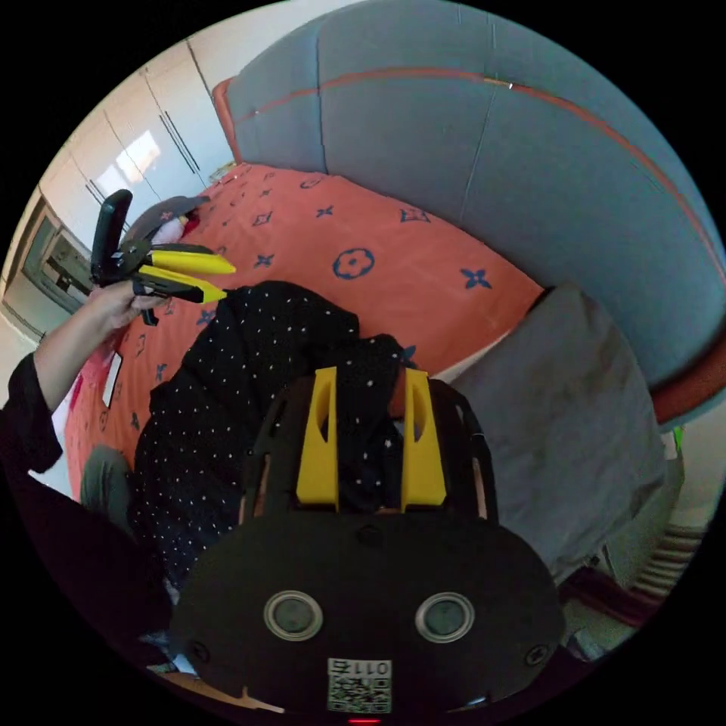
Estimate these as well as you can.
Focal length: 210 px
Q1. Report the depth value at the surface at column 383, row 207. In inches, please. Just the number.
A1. 13.9

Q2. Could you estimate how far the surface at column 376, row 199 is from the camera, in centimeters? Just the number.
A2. 36.7

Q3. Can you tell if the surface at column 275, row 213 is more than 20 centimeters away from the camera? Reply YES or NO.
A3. YES

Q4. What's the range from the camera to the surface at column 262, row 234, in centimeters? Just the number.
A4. 39.7

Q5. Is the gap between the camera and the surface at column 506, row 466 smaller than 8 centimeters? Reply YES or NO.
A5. NO

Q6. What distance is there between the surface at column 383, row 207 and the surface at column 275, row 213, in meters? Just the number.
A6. 0.270

